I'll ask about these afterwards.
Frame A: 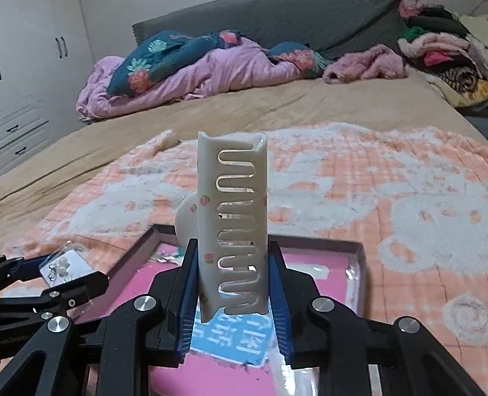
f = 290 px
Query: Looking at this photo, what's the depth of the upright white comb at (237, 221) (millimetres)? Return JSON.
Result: {"result_mm": 113}
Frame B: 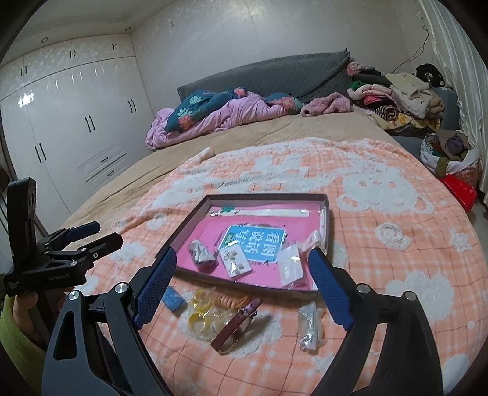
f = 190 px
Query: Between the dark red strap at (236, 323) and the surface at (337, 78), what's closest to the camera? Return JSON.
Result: {"result": "dark red strap at (236, 323)"}
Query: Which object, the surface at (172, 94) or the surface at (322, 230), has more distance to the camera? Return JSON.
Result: {"result": "surface at (172, 94)"}
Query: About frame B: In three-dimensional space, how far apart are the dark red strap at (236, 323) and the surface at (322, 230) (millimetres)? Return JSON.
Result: {"result_mm": 234}
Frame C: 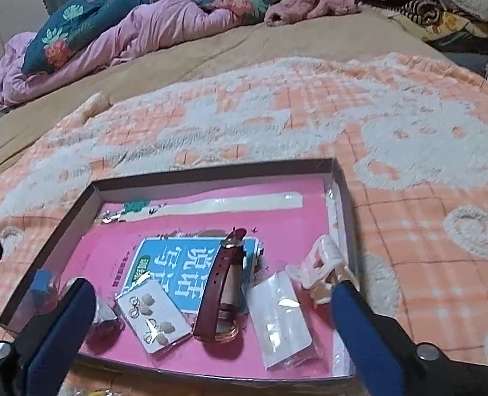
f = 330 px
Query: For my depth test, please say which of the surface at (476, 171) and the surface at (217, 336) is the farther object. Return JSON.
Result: {"result": "surface at (476, 171)"}
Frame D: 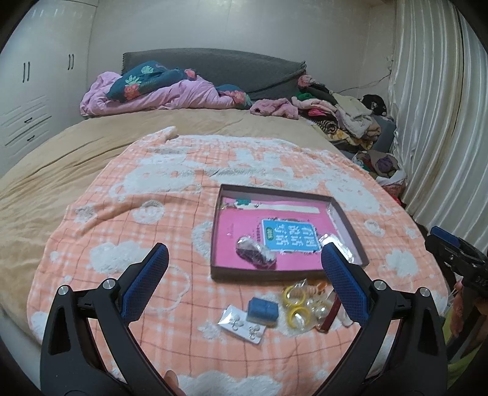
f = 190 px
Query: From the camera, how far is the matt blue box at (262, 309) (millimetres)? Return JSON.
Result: {"result_mm": 227}
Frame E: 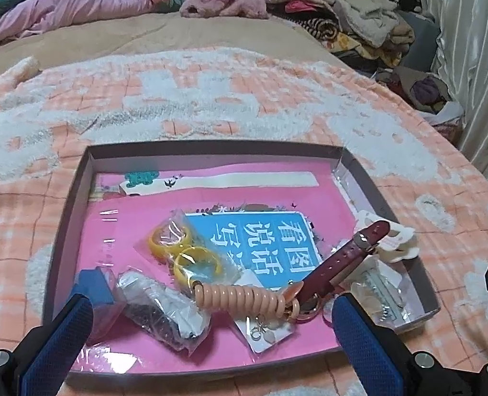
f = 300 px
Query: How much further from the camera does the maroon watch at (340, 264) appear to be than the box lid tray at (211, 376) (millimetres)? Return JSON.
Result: {"result_mm": 50}
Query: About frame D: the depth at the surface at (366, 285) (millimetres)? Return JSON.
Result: {"result_mm": 64}
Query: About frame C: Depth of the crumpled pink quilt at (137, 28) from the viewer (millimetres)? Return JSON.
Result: {"result_mm": 1308}
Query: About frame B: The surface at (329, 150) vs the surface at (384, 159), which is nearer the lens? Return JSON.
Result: {"result": "surface at (384, 159)"}
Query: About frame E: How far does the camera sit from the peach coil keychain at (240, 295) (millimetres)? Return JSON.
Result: {"result_mm": 188}
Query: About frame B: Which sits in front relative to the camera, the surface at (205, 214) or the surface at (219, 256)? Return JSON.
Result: {"result": "surface at (219, 256)"}
